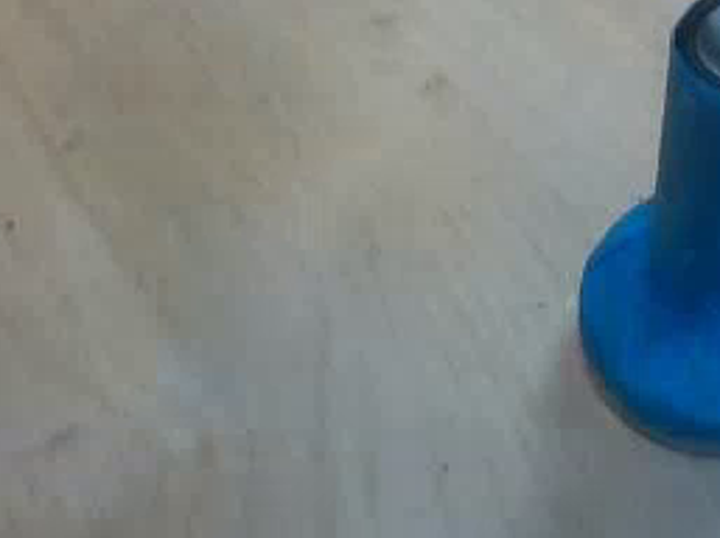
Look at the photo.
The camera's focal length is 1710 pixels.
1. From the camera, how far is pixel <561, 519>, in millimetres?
273 millimeters
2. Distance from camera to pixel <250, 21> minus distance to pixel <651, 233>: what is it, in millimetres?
83 millimeters
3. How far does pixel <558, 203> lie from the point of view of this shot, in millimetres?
315 millimeters
